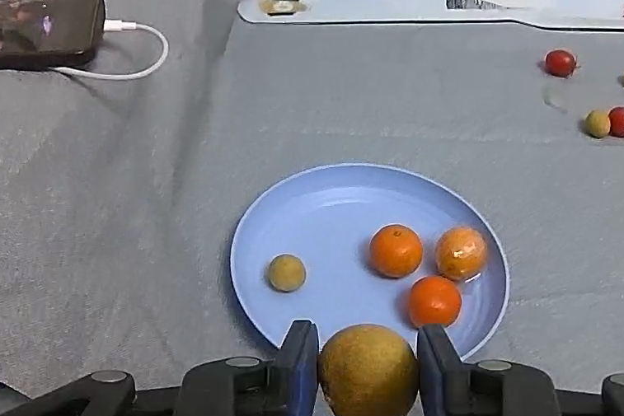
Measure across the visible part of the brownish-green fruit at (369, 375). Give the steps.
Physical size ~ 2.1 cm
Edges: (325, 398), (413, 354)
Apparent size = sqrt((413 - 325)**2 + (398 - 354)**2) = 98 px
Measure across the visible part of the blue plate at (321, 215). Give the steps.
Physical size ~ 19.8 cm
Edges: (231, 249), (506, 266)
Apparent size = sqrt((506 - 231)**2 + (266 - 249)**2) = 276 px
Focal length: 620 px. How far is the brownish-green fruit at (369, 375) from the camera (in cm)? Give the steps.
Distance from the camera = focal length * physical size / apparent size = 620 * 2.1 / 98 = 13.3 cm
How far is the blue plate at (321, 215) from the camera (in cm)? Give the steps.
Distance from the camera = focal length * physical size / apparent size = 620 * 19.8 / 276 = 44.5 cm
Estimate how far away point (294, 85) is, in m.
0.611
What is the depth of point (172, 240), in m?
0.408
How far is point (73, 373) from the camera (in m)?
0.269
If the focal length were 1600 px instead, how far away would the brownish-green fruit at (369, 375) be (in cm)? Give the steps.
Distance from the camera = focal length * physical size / apparent size = 1600 * 2.1 / 98 = 34.3 cm
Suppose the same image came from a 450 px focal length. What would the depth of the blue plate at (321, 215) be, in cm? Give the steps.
Distance from the camera = focal length * physical size / apparent size = 450 * 19.8 / 276 = 32.3 cm
